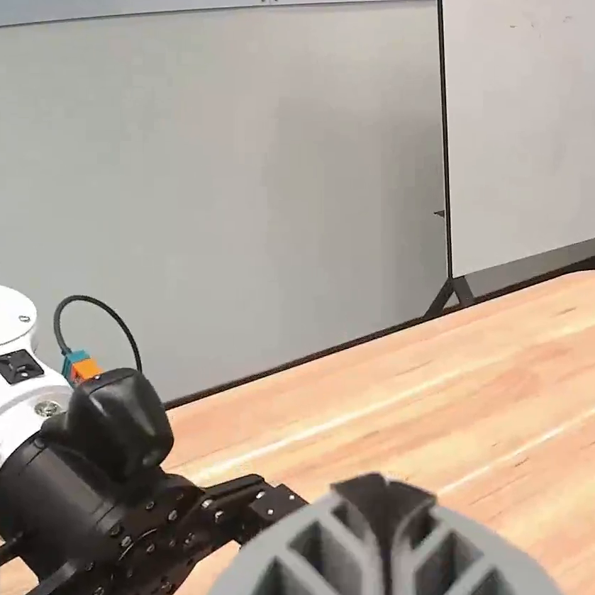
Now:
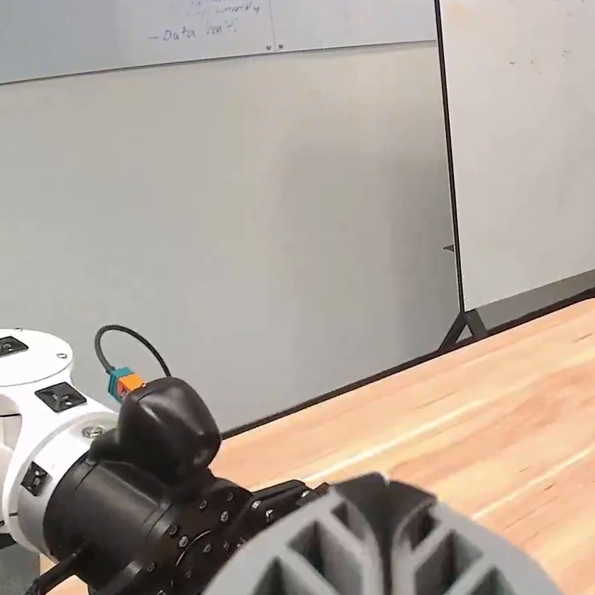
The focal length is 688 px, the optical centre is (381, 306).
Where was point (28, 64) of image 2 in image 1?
[14, 8]
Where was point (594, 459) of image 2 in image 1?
[567, 437]
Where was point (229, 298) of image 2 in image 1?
[214, 255]
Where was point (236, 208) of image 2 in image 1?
[224, 164]
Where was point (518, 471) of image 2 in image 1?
[489, 446]
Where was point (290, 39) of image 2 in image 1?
out of view
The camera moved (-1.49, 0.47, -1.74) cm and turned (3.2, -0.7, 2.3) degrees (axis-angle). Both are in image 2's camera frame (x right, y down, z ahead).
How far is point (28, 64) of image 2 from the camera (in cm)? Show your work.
In image 1: (14, 8)
Lens distortion: too large to triangulate
Estimated depth ≈ 165.4 cm
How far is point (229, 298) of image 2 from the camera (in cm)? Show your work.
In image 1: (214, 255)
Lens distortion: small
Corrected for the turn = (214, 255) rotated by (-3.2, 0.7, -2.3) degrees = (222, 300)
Shift in x = 222 − 229 = -7 px, too small to triangulate
Estimated depth ≈ 210.2 cm
